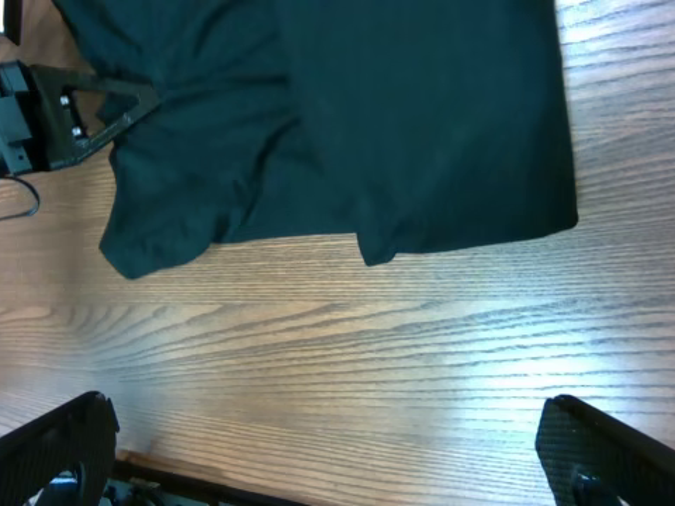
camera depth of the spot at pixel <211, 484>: 48.0 cm.
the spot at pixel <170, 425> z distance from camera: 47.9 cm.
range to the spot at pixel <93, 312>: 47.4 cm.
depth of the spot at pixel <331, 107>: 27.7 cm.
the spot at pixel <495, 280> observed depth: 28.6 cm.
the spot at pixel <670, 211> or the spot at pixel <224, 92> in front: The spot at pixel <670, 211>.
